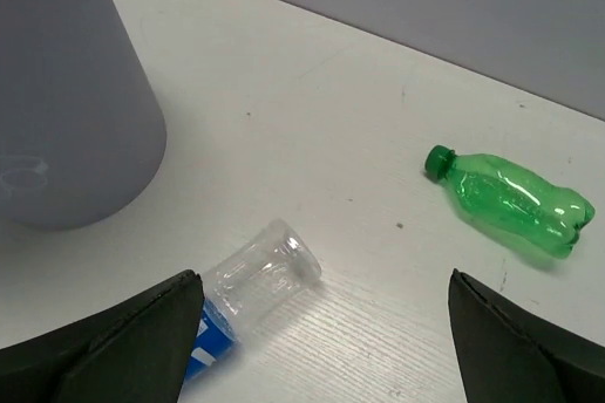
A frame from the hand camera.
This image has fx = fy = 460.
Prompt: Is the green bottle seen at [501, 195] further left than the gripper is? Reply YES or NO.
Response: NO.

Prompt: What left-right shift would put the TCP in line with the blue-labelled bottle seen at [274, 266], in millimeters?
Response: Left: 60 mm.

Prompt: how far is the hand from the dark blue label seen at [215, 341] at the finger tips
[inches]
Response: 9.6 in.

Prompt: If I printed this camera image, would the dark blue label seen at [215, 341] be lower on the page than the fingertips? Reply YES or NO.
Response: YES.

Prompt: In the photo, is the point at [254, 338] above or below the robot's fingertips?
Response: Below.

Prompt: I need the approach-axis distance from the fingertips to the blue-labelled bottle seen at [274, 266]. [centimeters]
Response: 16.8 cm.

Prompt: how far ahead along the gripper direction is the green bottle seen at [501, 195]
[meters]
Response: 0.213 m.

